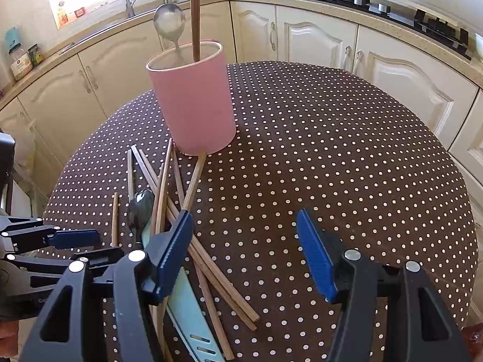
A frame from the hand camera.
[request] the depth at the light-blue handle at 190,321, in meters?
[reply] 0.124 meters
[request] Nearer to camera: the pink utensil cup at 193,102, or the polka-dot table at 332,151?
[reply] the pink utensil cup
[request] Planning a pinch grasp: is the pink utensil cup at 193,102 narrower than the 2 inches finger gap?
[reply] no
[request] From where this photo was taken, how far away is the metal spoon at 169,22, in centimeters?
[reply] 20.1 centimeters
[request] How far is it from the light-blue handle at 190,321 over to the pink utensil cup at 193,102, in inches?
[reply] 7.5 inches
